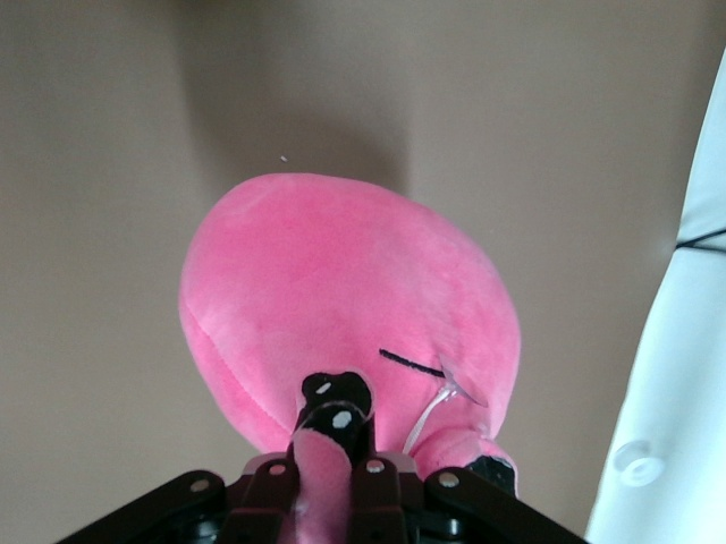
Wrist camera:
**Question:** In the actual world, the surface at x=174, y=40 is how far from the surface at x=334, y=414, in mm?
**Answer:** 353 mm.

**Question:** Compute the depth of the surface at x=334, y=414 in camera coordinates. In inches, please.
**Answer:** 5.6 in.

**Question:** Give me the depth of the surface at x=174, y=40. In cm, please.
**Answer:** 35.8 cm.

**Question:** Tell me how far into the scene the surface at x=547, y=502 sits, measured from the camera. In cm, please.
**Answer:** 64.2 cm.

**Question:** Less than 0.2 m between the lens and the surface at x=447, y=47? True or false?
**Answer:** False.

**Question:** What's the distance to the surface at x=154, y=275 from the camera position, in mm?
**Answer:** 434 mm.

